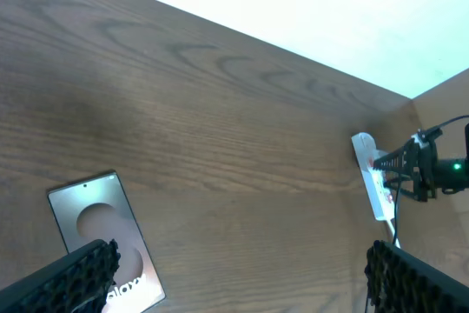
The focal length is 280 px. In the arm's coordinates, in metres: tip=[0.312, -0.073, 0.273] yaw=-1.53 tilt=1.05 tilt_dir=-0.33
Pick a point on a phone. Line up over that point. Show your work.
Phone: pixel (89, 203)
Going straight down, the gripper lands at: (101, 288)
Gap right in the picture ≈ -0.035 m
Gap up in the picture ≈ 0.086 m
Picture right, in the arm's axes = (cos(yaw), sin(yaw)) = (cos(-1.53), sin(-1.53)) = (0.041, -0.999)
Picture up, in the arm's axes = (-sin(yaw), cos(yaw)) = (0.999, 0.041)
Move = gap right × picture right + gap up × picture up = -0.035 × (0.041, -0.999) + 0.086 × (0.999, 0.041) = (0.084, 0.038) m
New position = tip + move = (0.312, -0.073) + (0.084, 0.038) = (0.396, -0.035) m
Distance to move = √(0.084² + 0.038²) = 0.092 m
Lined up before the move (within 0.02 m)? 0.092 ≥ 0.02, so no
